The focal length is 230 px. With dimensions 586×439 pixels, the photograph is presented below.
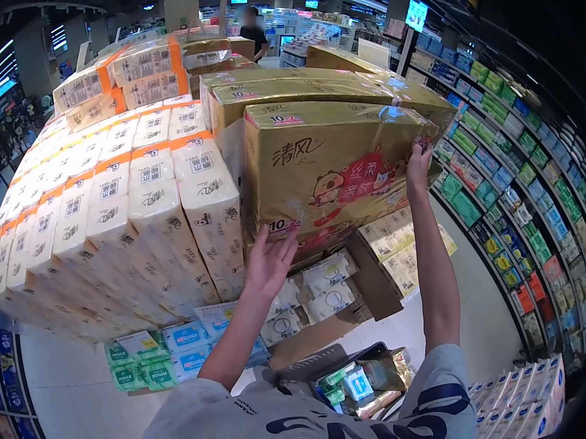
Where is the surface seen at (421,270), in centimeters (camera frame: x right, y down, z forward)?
(23.9, 9.3, 36.2)

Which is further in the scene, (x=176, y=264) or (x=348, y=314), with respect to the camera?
(x=348, y=314)

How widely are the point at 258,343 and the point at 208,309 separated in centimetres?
23.5

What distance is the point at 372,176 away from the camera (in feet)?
1.47

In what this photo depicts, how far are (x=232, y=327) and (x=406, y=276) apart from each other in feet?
1.95

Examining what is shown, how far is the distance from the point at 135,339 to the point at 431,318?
871 millimetres

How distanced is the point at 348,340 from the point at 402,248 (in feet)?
3.25

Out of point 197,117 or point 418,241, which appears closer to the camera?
point 418,241

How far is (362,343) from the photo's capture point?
1.37 metres

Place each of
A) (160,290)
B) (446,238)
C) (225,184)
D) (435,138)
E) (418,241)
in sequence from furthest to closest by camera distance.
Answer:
(446,238), (435,138), (160,290), (418,241), (225,184)

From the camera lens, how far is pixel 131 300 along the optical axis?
0.42m

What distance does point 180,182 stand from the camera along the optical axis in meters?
0.34

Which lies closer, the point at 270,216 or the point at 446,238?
the point at 270,216

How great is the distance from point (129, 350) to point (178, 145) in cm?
76.3

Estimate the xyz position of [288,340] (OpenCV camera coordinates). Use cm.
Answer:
(-1.0, 50.4, 85.1)

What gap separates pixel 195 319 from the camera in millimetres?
719

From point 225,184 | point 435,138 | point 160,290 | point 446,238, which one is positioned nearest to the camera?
point 225,184

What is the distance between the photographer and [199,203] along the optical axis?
316mm

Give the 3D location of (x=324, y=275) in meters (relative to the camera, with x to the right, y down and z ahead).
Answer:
(0.109, 0.192, 0.757)

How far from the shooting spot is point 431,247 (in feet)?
1.15

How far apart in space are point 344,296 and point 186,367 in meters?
0.65

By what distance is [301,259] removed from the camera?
75.3 cm

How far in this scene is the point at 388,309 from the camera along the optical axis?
72.0cm
